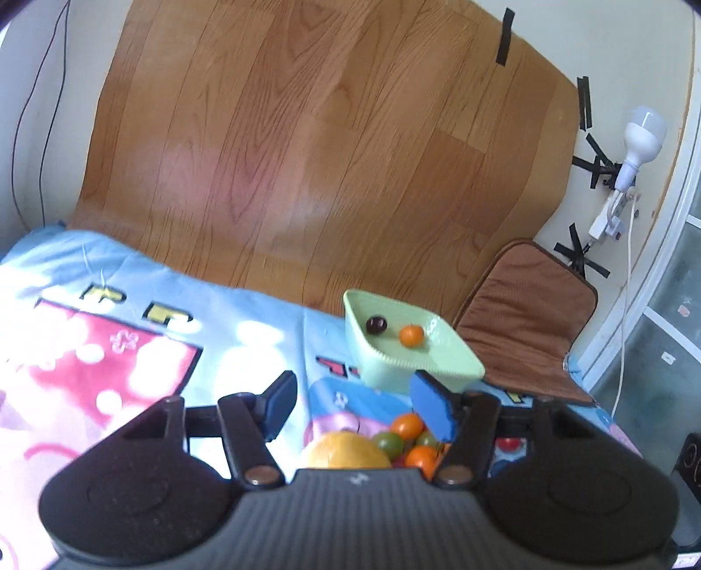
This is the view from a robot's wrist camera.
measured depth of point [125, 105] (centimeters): 32
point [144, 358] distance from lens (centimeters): 25
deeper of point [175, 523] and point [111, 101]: point [111, 101]
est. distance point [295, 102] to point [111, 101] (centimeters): 29
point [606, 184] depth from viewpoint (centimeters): 49
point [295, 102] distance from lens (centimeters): 37
